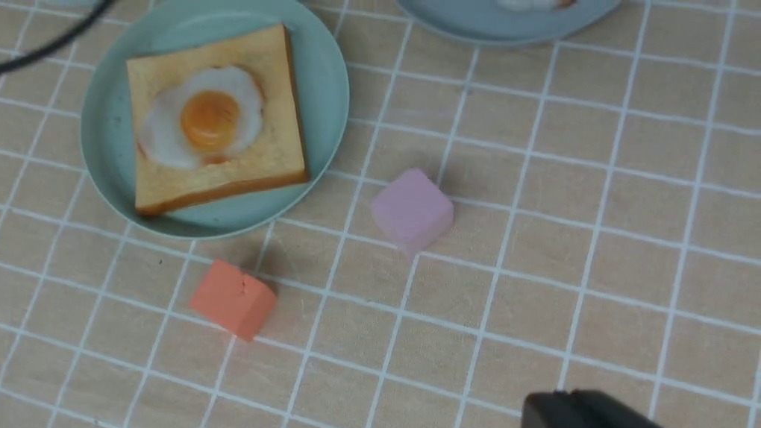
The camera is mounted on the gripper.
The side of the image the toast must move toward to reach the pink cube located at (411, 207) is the right.
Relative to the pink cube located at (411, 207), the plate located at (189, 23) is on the left in the image.
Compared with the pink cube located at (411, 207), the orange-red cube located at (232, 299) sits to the left in the photo.
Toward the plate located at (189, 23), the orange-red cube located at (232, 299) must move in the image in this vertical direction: up.
